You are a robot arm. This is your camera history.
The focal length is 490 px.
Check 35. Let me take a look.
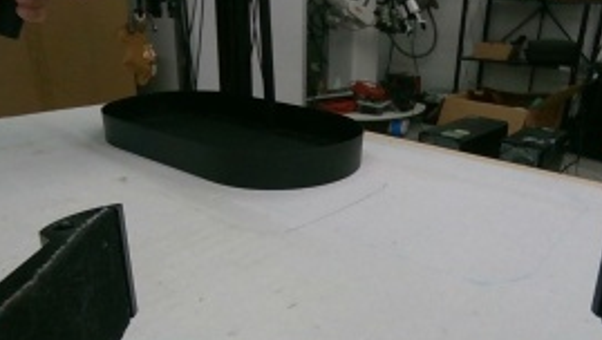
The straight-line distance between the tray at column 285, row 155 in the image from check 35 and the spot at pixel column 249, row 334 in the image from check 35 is 17.7 cm.
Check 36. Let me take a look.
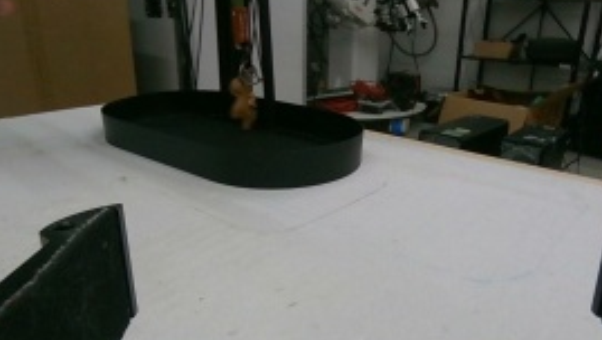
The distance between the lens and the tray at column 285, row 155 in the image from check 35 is 36.4 cm.
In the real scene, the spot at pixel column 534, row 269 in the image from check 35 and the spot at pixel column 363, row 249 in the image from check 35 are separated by 9.3 cm, point to point.
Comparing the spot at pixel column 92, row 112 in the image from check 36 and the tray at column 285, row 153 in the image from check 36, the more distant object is the spot at pixel column 92, row 112 in the image from check 36.
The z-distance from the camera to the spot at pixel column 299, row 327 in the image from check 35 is 21.2 cm.
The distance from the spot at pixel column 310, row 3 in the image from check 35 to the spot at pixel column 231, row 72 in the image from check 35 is 152.8 cm.
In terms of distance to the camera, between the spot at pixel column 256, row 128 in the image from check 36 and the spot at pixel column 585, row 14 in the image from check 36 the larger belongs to the spot at pixel column 585, row 14 in the image from check 36.
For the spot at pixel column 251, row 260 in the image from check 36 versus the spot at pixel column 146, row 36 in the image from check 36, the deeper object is the spot at pixel column 146, row 36 in the image from check 36.
